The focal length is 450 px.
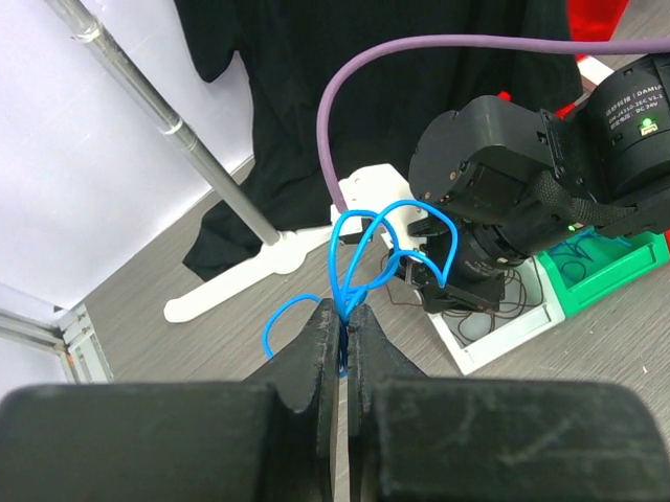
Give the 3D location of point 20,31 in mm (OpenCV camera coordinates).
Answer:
(-337, -235, 492)

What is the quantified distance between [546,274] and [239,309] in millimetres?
393

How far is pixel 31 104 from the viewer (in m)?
0.540

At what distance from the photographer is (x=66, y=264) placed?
0.698m

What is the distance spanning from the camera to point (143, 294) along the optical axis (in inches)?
27.35

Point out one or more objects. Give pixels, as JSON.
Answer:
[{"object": "blue cable", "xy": [366, 252]}]

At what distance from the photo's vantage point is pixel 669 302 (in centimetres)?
45.4

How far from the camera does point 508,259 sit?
31.1cm

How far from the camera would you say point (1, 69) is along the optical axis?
50.4 centimetres

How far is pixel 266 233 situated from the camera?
57.9cm

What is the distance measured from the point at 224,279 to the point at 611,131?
20.07 inches

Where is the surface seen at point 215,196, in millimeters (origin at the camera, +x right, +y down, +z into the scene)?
(-193, -89, 739)

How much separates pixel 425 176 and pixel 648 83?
0.121 m

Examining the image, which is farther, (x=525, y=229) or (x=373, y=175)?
(x=373, y=175)

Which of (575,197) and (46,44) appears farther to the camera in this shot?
(46,44)

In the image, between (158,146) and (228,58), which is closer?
(228,58)

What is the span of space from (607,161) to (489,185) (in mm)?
63

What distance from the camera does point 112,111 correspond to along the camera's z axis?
59.5 cm
